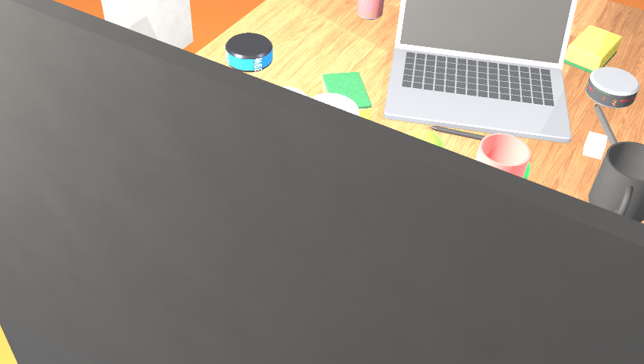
A string stretched from the surface at (624, 170) to the surface at (581, 6) would measure 0.57 m.
The mug at (619, 185) appears at a camera distance of 1.00 m.
The cube at (595, 145) is at a depth of 1.13 m.
The estimated depth of the can at (249, 52) from the camera is 1.27 m.
The z-distance from the camera to the surface at (261, 196) is 0.59 m.
The surface at (476, 14) sits 1.30 m from the camera.
For the surface at (581, 6) versus the surface at (497, 89), the deeper object is the surface at (581, 6).
